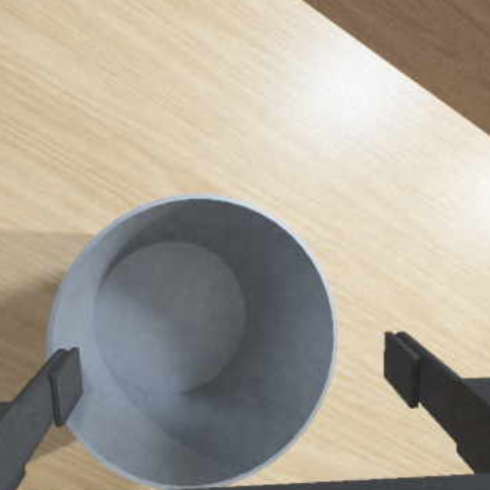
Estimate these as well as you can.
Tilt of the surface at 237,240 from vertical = 13°
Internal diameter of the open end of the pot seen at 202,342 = 4.0 inches
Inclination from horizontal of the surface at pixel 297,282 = 78°
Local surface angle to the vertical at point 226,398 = 13°
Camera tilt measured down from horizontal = 73°
